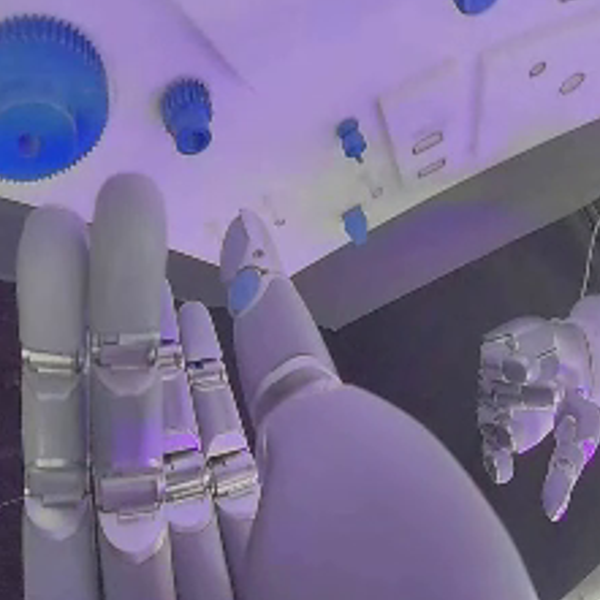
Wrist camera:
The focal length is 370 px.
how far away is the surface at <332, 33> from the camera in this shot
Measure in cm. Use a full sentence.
From the lens, the surface at <332, 33> is about 14.7 cm away.
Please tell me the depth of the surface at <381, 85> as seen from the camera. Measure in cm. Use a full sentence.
The surface at <381, 85> appears at a camera distance of 19.2 cm.
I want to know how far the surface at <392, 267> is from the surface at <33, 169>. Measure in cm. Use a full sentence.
Measured in 3D, the distance from the surface at <392, 267> to the surface at <33, 169> is 46.8 cm.
